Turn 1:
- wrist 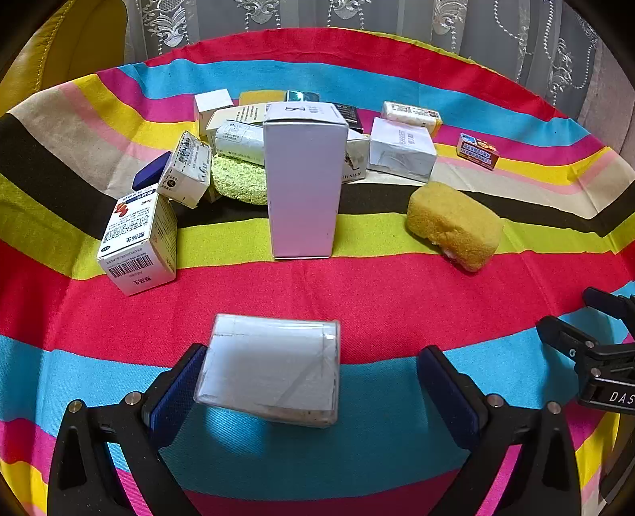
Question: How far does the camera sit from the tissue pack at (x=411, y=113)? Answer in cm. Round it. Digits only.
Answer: 25

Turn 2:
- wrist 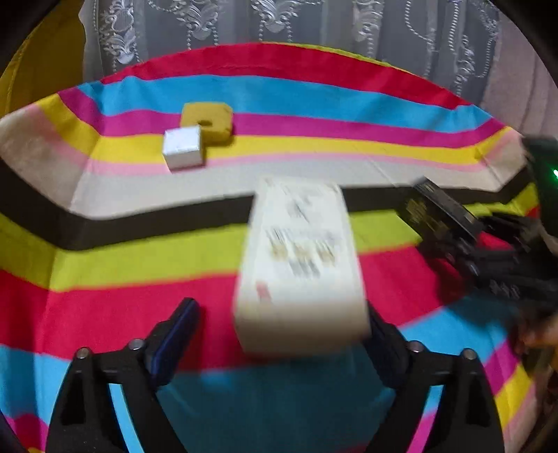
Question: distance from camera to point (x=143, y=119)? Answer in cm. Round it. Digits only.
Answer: 23

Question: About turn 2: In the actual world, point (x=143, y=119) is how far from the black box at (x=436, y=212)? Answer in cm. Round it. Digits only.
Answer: 37

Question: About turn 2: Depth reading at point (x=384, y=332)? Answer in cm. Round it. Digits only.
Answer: 8

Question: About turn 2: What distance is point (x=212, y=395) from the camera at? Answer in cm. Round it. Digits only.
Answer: 9

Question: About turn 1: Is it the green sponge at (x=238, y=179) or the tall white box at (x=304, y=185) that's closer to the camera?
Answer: tall white box

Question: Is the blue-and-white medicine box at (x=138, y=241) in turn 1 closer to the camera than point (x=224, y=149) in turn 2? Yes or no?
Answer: yes

